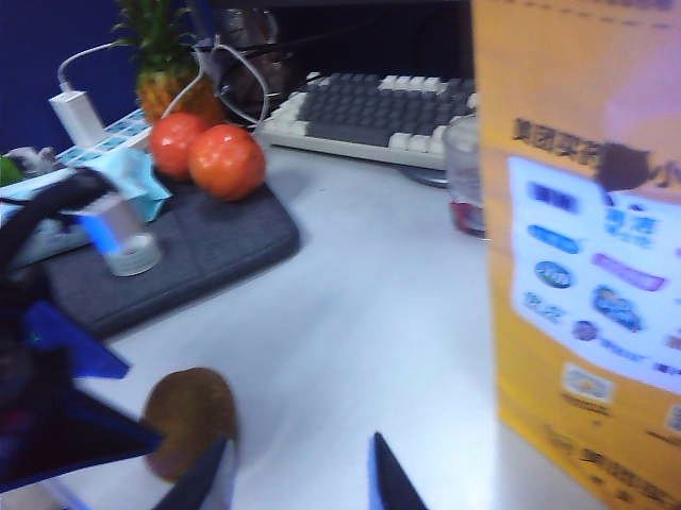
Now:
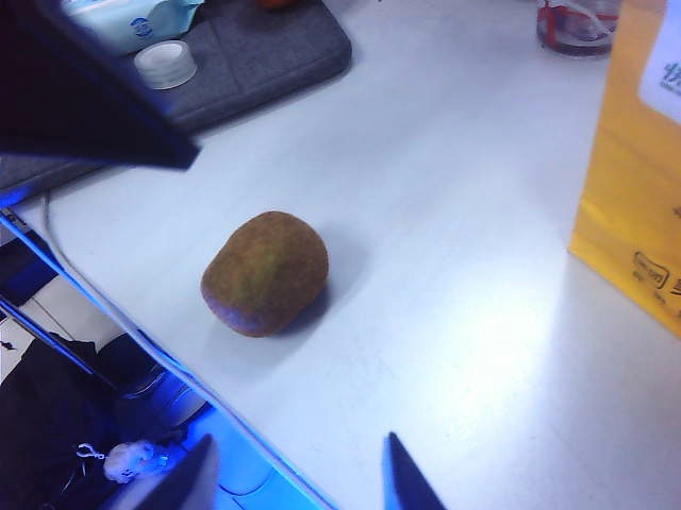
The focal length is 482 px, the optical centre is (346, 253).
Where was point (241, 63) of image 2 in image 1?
[202, 250]
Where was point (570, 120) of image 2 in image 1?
[486, 293]
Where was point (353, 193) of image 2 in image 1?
[305, 369]
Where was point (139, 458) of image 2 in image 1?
out of view
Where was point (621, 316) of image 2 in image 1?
[547, 480]
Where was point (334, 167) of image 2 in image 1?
[287, 343]
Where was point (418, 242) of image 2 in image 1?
[365, 416]
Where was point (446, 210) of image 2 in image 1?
[388, 382]
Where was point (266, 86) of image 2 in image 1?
[224, 270]
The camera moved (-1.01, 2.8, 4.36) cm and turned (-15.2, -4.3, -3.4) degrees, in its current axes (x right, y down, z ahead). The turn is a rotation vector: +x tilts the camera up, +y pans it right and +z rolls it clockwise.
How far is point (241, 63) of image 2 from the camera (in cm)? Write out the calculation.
Same point in image 1: (202, 250)
Lens distortion: small
Corrected for the turn = (202, 250) rotated by (15.2, 4.3, 3.4) degrees = (240, 112)
Parallax in y = 112 - 63 = 49 px
Pixels from centre = 112 - 253 = -141 px
Depth = (focal length × move down - pixels from centre × move ahead) / parallax = (482 × 2.8 - (-141) × 4.36) / 49 = (1349.6 - (-614.76)) / 49 = 1964.36 / 49 = 40.1 cm
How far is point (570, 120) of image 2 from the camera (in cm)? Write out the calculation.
Same point in image 1: (486, 293)
Lens distortion: small
Corrected for the turn = (486, 293) rotated by (15.2, 4.3, 3.4) degrees = (529, 173)
Parallax in y = 173 - 120 = 53 px
Pixels from centre = 173 - 253 = -80 px
Depth = (focal length × move down - pixels from centre × move ahead) / parallax = (482 × 2.8 - (-80) × 4.36) / 53 = (1349.6 - (-348.8)) / 53 = 1698.4 / 53 = 32.0 cm
